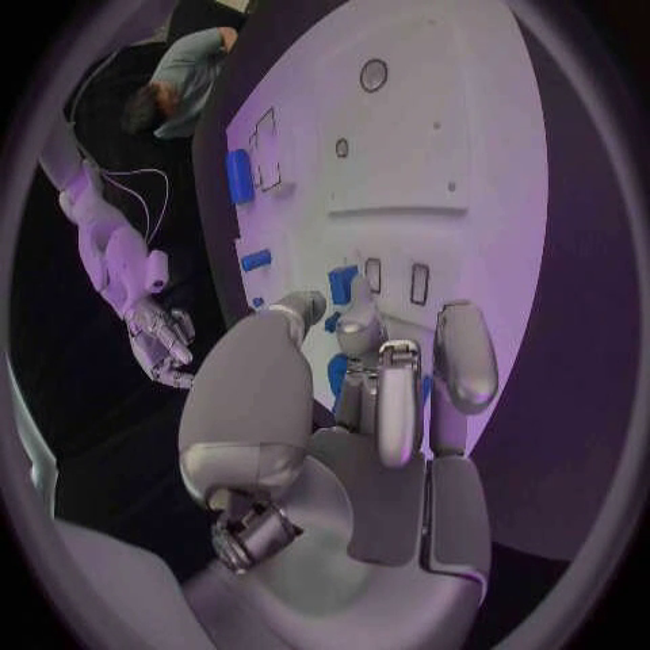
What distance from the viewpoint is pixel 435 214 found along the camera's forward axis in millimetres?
99

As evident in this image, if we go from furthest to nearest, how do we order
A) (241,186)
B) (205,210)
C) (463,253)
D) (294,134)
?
(205,210) → (241,186) → (294,134) → (463,253)

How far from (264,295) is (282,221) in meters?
0.100

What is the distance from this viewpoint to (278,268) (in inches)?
8.81

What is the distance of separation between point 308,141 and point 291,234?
3.24 inches

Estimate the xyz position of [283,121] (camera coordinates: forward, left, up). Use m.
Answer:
(0.138, 0.043, 0.163)

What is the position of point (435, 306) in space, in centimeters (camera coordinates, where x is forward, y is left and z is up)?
(11.3, -7.4, 1.0)

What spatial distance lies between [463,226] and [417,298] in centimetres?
5.0

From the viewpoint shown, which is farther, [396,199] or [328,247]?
[328,247]

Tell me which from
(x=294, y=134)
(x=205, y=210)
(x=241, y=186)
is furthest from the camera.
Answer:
(x=205, y=210)

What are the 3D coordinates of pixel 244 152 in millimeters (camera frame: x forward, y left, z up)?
(191, 111, 186)

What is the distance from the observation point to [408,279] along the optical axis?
121mm

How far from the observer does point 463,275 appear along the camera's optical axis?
9.9 cm

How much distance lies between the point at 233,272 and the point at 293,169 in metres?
0.268

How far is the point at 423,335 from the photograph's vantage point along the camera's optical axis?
0.434 feet

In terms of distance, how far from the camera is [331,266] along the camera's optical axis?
0.169 metres

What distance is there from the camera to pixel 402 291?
0.127 meters

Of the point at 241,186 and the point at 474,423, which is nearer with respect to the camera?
the point at 474,423

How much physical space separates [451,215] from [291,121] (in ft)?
0.543

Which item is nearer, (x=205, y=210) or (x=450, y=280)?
(x=450, y=280)

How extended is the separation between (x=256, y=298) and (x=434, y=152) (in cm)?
26.7

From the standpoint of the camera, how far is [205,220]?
416 mm

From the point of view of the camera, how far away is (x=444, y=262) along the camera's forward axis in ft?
0.330
